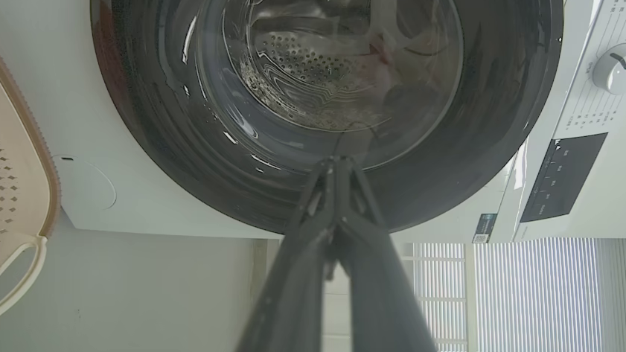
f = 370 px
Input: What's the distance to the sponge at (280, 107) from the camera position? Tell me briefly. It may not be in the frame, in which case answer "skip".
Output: skip
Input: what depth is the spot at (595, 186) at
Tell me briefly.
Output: The distance between the lens and the spot at (595, 186) is 20.5 in.
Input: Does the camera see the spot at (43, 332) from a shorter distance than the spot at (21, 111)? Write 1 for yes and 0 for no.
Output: 0
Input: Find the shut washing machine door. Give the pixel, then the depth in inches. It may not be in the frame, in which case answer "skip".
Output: (152, 39), 15.7 in
